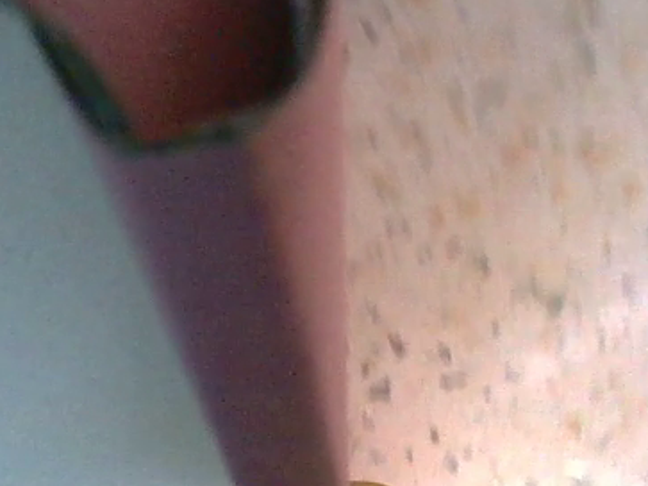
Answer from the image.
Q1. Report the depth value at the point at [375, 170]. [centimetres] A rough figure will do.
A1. 9 centimetres

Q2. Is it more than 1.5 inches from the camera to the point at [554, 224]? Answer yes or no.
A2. yes

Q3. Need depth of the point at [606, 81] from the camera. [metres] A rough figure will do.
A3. 0.08 metres

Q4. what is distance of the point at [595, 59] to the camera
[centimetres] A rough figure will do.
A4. 8 centimetres

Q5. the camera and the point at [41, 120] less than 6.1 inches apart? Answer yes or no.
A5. yes

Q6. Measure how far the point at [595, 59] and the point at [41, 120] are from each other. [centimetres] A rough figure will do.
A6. 7 centimetres

